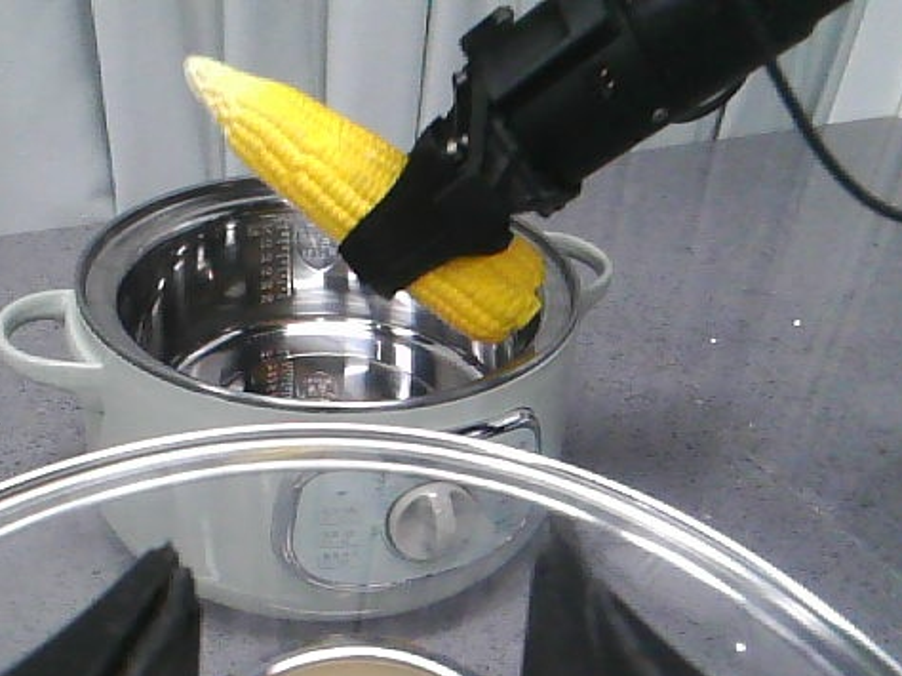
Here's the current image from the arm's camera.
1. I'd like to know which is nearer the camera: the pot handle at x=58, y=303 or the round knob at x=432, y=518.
round knob
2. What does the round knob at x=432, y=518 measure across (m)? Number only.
0.038
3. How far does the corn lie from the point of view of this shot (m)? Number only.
0.390
